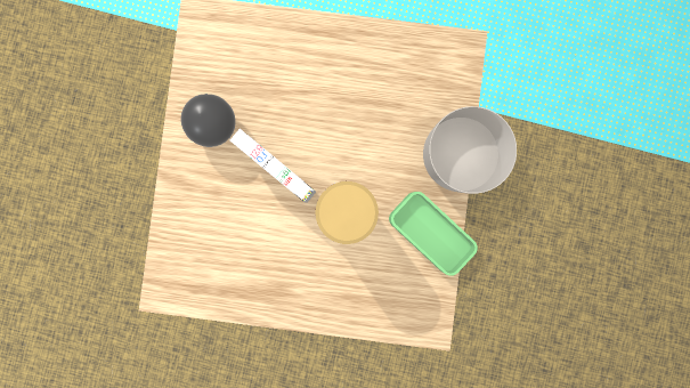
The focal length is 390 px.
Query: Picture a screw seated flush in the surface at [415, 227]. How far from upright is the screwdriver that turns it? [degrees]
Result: 0 deg.
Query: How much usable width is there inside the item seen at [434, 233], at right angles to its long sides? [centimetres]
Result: 5cm.
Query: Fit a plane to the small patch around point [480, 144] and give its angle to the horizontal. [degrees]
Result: 0 deg.
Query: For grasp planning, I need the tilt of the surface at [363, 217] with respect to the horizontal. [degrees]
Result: 0 deg.
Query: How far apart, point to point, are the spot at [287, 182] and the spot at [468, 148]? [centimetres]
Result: 25cm.
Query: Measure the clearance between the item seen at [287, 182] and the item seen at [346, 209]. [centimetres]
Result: 1cm.
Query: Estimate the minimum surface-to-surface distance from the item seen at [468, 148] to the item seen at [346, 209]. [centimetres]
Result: 9cm.
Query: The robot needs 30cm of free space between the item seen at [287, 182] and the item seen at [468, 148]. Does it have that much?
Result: Nope.
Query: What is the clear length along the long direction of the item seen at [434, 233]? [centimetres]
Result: 11cm.
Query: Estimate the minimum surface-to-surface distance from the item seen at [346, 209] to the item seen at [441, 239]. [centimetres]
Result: 3cm.
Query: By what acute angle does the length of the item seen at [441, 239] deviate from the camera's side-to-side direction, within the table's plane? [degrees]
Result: 43 deg.
